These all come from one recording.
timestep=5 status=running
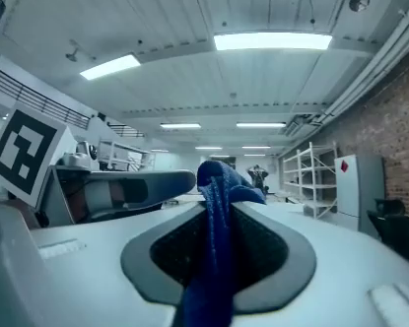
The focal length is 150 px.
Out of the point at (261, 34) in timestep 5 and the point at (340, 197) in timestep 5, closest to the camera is the point at (261, 34) in timestep 5.
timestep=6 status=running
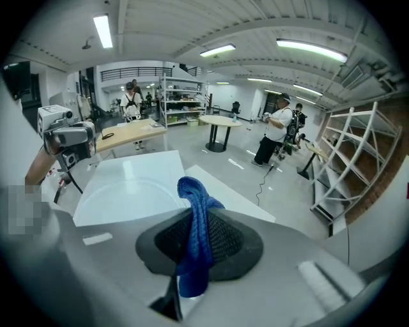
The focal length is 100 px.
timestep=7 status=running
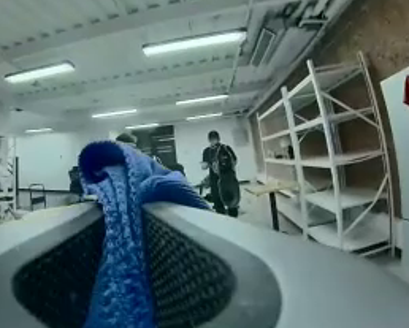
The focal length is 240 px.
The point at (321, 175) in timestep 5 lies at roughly 3.3 m from the camera.
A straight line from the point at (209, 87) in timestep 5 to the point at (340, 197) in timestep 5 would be 2.9 m long.
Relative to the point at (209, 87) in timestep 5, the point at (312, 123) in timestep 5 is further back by 0.4 m.
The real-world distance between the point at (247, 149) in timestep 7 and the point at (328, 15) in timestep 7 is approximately 3.8 m.
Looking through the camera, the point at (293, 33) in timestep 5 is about 0.8 m away.
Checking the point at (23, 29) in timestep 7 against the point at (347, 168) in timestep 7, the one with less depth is the point at (23, 29) in timestep 7.
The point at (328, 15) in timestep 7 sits 2.2 m from the camera.
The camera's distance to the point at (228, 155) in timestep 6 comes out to 2.3 m.
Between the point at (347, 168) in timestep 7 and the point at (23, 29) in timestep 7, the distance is 4.3 m.
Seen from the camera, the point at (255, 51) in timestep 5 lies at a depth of 1.5 m.
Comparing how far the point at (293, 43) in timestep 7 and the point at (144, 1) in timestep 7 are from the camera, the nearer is the point at (144, 1) in timestep 7.
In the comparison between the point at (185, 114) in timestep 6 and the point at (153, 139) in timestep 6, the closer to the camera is the point at (153, 139) in timestep 6.
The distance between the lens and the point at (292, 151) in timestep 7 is 3.8 m.
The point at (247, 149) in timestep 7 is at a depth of 5.8 m.
